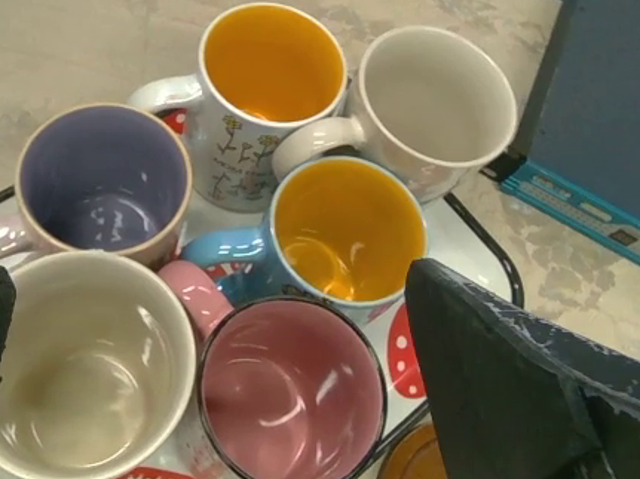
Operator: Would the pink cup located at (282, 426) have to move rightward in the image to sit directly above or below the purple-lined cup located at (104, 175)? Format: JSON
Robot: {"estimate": "no"}
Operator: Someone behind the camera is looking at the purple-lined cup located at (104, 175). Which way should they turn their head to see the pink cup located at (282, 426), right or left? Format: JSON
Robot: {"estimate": "right"}
